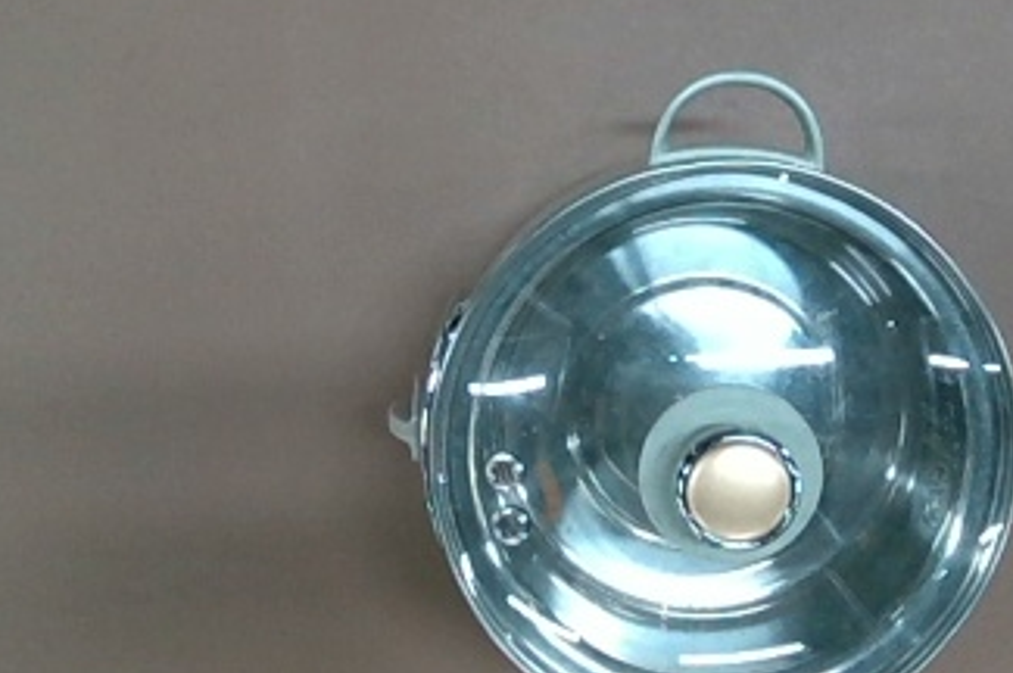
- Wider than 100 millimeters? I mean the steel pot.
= yes
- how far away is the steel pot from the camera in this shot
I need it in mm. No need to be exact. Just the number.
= 442
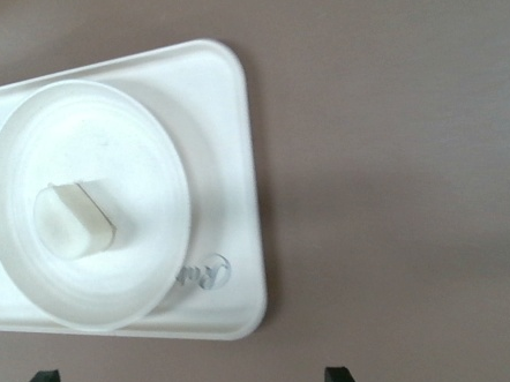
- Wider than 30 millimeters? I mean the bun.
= yes
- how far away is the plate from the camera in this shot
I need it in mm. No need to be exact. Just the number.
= 351
